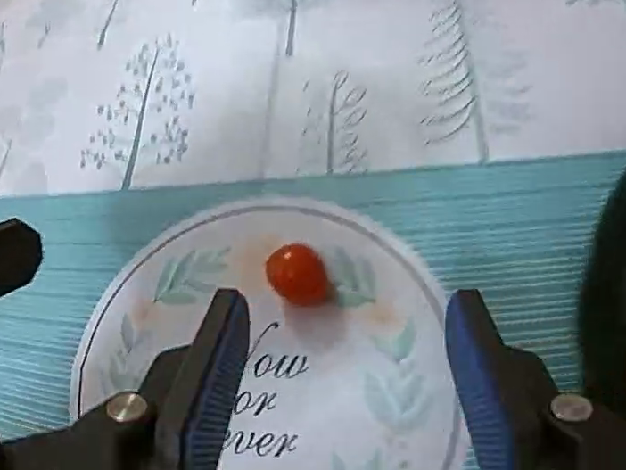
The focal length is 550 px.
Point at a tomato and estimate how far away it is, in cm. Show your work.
Position in the image: (297, 273)
Edges: (287, 246), (307, 306)
Apparent span = sqrt((307 - 287)**2 + (306 - 246)**2) = 63 px
Actual span ~ 2.8 cm
Depth = focal length * actual span / apparent span = 550 * 2.8 / 63 = 24.4 cm
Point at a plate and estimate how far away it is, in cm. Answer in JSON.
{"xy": [346, 442], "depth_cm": 20.9}
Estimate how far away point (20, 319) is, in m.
0.274
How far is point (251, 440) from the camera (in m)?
0.217
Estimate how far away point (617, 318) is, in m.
0.190
